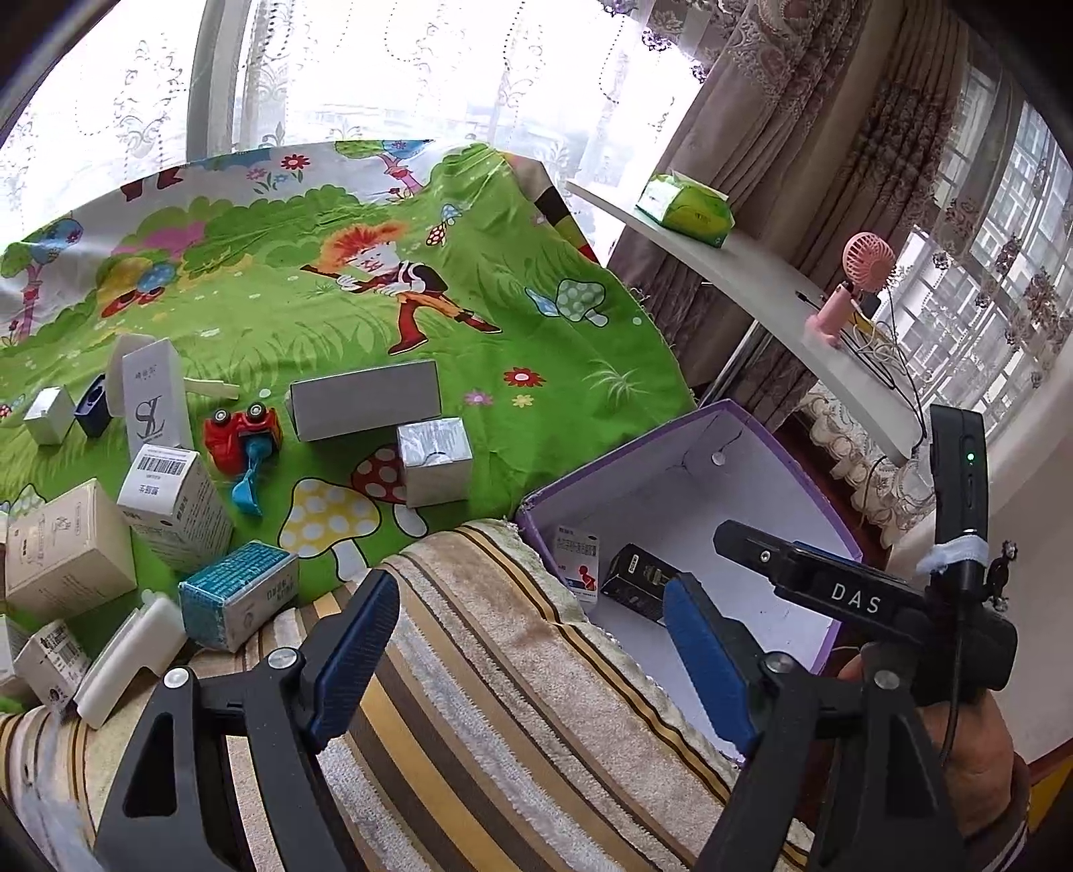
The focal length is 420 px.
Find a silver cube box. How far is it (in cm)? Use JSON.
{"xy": [435, 460], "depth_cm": 22.3}
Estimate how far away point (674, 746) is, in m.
0.127
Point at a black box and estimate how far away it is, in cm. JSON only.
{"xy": [636, 574], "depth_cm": 34.1}
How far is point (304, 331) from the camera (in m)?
0.325
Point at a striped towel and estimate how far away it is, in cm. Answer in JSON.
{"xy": [510, 671], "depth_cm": 13.6}
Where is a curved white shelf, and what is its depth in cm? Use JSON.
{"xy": [757, 282], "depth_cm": 51.5}
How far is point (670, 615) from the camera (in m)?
0.104
